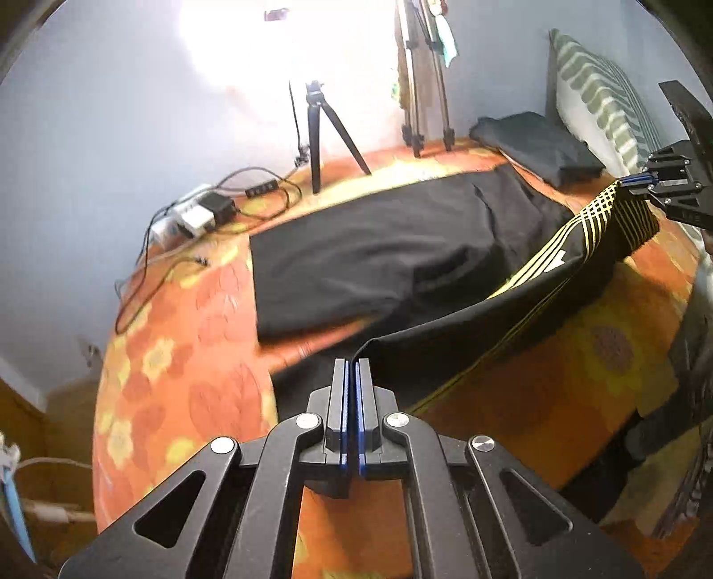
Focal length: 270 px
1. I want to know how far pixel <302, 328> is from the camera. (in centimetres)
25.8 centimetres
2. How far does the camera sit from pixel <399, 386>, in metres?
0.139 metres
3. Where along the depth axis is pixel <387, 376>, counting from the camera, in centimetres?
13.7 centimetres
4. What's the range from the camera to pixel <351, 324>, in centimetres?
25.7 centimetres
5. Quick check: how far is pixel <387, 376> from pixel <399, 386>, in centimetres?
1.0 centimetres
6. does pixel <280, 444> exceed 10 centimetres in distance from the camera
no
